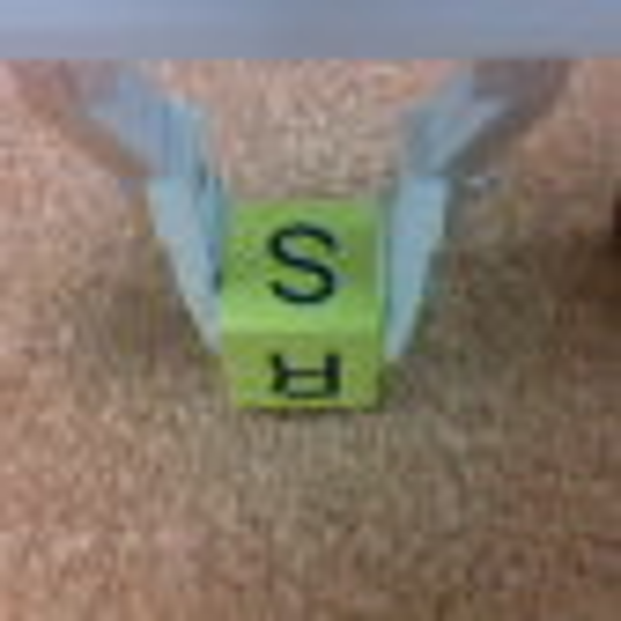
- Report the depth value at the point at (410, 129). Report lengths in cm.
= 15.0
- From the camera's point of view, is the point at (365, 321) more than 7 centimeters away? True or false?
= True
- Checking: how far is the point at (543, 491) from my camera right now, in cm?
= 17.4
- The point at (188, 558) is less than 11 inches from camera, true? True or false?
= True
